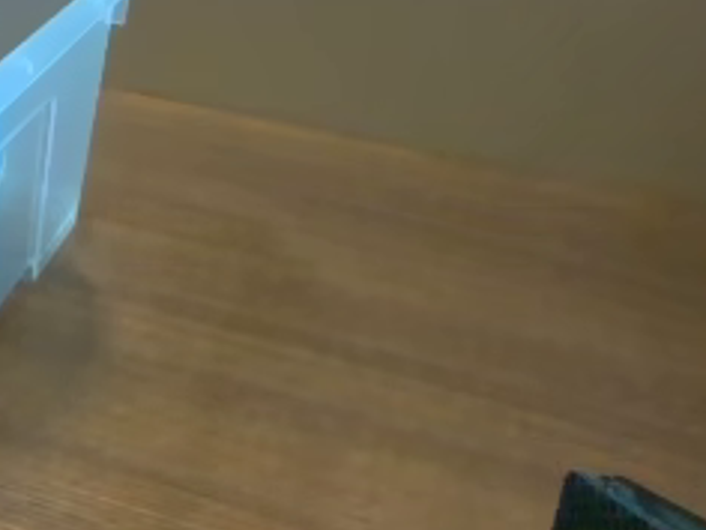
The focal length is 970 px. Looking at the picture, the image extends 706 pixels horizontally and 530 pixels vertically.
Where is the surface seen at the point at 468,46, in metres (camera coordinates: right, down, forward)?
(0.066, -0.130, 0.596)

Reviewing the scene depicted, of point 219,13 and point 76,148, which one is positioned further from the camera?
point 219,13

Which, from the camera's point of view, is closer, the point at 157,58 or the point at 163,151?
the point at 163,151

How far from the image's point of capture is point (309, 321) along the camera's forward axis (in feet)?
1.481

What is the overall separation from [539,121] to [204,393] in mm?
311

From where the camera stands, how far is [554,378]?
0.457 meters

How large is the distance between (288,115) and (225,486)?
1.060 ft

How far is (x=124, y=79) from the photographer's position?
24.59 inches

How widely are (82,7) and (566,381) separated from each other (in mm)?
260

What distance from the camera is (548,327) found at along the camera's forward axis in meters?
0.491

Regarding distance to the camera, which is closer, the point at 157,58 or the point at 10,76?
the point at 10,76

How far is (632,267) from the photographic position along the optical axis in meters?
0.556

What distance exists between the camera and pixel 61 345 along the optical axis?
399mm

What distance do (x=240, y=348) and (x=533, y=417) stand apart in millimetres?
121

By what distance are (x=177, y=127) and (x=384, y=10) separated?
14.3 centimetres

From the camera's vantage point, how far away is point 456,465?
39.5cm

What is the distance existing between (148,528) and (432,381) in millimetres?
149

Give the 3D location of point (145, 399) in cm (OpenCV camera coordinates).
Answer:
(-8.2, 5.4, 38.4)

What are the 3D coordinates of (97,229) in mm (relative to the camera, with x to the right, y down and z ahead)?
(-128, -17, 480)

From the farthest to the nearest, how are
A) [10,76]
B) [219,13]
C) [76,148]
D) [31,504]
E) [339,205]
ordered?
[219,13], [339,205], [76,148], [31,504], [10,76]

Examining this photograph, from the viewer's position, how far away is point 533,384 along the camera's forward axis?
449 mm

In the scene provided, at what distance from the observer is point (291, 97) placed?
621 mm

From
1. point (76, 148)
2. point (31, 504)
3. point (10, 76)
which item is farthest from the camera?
point (76, 148)
